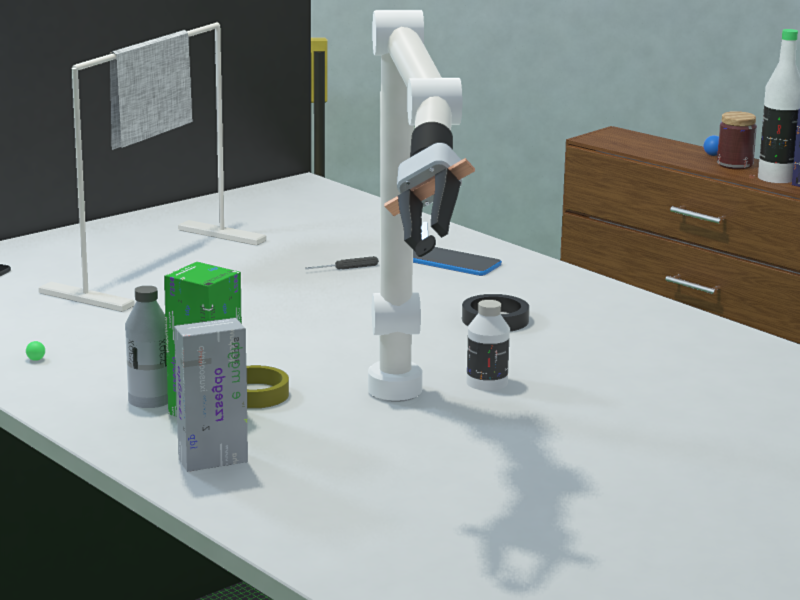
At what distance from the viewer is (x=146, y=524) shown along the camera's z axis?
339.8cm

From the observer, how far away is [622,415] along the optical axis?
93.21 inches

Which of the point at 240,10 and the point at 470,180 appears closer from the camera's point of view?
the point at 240,10

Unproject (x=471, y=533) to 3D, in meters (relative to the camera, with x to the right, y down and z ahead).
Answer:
(0.081, 0.266, 2.049)

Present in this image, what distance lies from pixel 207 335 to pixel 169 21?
44.48 inches

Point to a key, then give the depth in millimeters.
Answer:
(425,242), 1984 millimeters

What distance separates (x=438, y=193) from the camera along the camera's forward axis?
79.23 inches

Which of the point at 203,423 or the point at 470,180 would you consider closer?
the point at 203,423

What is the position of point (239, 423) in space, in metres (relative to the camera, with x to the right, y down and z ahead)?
(-0.196, 0.151, 2.195)

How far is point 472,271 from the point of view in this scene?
2.88m

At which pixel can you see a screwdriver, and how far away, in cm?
[351, 263], 289.5 cm

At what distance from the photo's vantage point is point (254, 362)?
2522 mm

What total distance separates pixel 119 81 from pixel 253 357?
49.5 cm

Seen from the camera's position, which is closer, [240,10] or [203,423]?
[203,423]

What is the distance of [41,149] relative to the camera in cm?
302.3

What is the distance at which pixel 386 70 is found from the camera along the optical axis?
228.3 centimetres

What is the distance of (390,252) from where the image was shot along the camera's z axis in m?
2.35

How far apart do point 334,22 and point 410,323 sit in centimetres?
274.9

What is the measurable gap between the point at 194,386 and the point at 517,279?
0.84m
